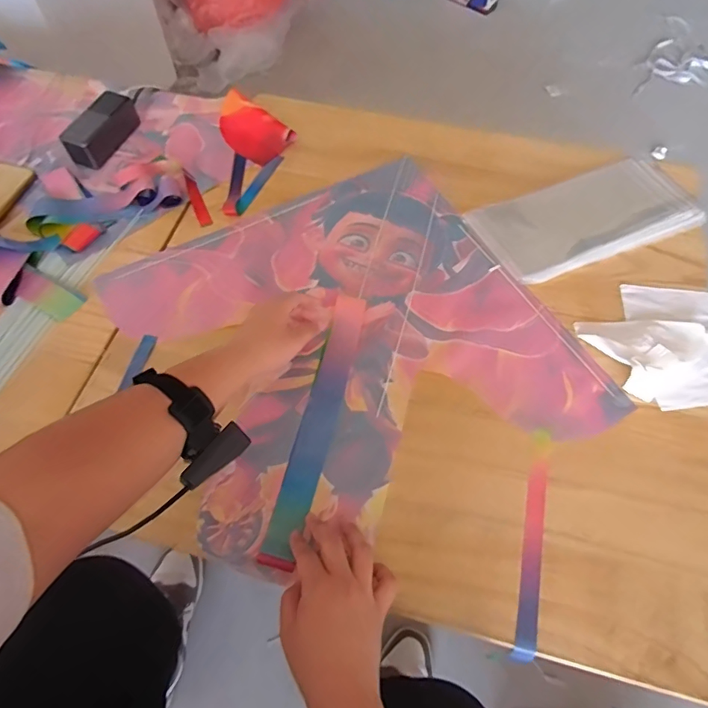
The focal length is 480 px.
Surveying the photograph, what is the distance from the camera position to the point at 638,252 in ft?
2.27

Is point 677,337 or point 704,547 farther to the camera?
point 677,337

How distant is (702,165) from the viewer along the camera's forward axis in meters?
1.61

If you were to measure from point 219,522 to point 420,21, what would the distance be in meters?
2.15

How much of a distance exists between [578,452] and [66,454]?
517 mm

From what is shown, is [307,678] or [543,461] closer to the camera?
[307,678]

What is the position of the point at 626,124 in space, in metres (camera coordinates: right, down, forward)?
(0.966, -0.813, 1.697)

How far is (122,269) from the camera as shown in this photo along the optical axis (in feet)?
2.24

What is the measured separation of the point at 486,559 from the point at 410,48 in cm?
205.2

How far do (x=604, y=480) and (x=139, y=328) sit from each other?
0.60 metres

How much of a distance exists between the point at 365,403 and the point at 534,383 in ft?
0.70

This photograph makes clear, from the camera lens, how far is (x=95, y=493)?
0.35m

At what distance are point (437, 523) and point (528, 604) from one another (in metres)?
0.12

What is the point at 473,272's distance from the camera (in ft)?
2.25

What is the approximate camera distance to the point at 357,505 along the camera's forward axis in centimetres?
53.3

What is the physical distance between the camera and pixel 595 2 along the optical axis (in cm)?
188.4

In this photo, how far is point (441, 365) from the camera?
2.016 ft

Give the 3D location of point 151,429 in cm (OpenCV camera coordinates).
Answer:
(-16.5, 6.2, 39.0)

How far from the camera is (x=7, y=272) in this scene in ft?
2.15

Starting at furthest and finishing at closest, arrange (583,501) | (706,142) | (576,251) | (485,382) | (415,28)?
(415,28) > (706,142) > (576,251) > (485,382) > (583,501)

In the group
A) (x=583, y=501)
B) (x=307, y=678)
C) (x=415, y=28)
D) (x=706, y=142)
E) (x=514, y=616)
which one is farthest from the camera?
(x=415, y=28)

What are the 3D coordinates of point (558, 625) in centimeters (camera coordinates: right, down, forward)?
(20.3, 27.0, 47.7)
